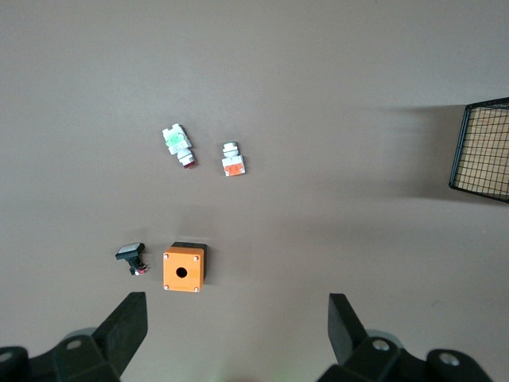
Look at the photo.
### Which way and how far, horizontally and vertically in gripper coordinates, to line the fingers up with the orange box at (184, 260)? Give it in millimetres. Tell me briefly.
Move 127 mm left and 100 mm down.

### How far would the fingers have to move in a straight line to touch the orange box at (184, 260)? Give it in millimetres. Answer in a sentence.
The orange box at (184, 260) lies roughly 443 mm from the fingertips.

